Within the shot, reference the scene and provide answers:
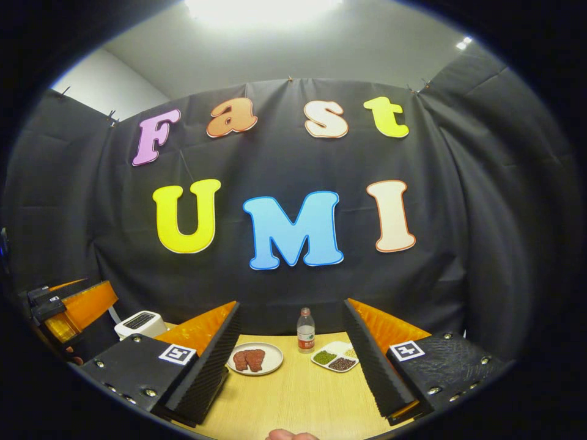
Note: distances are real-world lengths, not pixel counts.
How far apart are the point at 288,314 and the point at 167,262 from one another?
1.801 feet

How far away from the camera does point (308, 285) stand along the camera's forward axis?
69.3 centimetres

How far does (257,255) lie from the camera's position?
2.323 feet

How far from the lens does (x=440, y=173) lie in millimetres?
645

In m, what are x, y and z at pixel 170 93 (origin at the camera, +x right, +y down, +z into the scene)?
(-1.382, -1.663, 1.454)

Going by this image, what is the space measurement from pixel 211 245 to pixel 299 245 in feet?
1.092

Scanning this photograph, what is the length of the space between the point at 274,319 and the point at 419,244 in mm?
668

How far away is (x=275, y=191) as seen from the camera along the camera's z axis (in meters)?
0.725

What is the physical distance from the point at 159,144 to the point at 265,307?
98.4 cm

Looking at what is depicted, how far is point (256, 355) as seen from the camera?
1.683 feet

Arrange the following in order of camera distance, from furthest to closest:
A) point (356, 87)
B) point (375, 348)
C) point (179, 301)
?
point (356, 87) > point (179, 301) > point (375, 348)

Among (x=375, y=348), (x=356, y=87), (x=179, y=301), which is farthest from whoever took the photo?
(x=356, y=87)

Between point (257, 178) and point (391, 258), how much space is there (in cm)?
62.4

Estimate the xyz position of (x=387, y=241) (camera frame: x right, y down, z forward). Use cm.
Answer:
(35.3, 9.0, 67.4)

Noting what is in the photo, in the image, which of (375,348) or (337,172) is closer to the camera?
(375,348)

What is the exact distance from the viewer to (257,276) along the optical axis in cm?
70.4

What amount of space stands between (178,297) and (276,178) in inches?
27.19

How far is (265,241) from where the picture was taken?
0.712 metres

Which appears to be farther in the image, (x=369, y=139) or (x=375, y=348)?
(x=369, y=139)

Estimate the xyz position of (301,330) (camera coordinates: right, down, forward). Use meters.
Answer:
(0.028, 0.412, 0.553)

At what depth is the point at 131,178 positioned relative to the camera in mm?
703

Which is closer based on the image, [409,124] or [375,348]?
[375,348]

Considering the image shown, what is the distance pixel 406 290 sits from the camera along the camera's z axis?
2.115 ft
